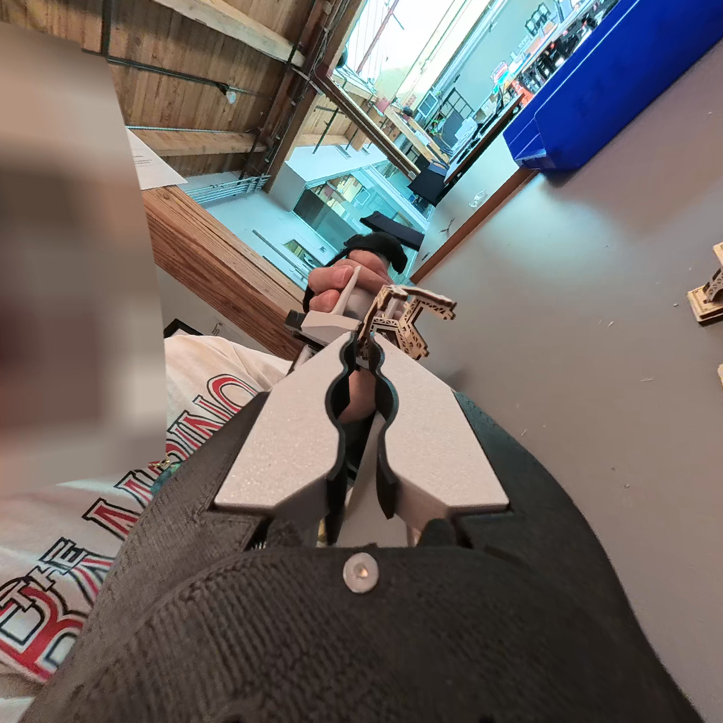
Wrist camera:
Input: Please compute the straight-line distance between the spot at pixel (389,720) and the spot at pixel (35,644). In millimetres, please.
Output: 327mm
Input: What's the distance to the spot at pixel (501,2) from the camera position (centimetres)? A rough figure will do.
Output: 433cm
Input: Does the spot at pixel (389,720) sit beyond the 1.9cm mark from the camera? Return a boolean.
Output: true
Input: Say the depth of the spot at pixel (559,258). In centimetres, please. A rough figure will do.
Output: 32cm
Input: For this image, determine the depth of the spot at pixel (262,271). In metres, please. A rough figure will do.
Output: 0.98m
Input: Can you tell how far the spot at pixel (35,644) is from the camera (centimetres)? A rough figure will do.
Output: 21cm
